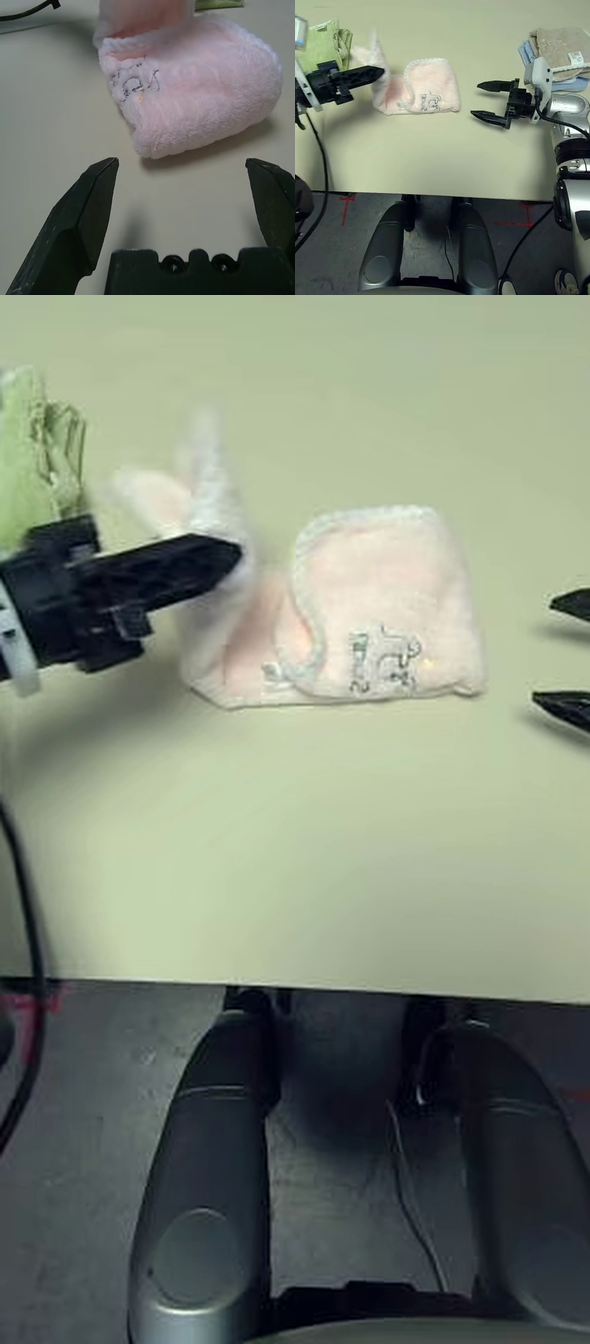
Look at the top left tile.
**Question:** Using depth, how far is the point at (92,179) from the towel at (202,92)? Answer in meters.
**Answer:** 0.118

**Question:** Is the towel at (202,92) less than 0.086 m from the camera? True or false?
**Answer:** false

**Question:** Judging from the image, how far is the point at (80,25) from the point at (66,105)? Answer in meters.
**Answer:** 0.175

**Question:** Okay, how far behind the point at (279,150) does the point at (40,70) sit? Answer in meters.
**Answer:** 0.053

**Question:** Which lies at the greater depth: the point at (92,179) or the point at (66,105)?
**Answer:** point at (66,105)

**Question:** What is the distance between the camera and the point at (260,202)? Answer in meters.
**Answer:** 0.104

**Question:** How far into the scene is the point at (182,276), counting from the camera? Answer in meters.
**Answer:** 0.059

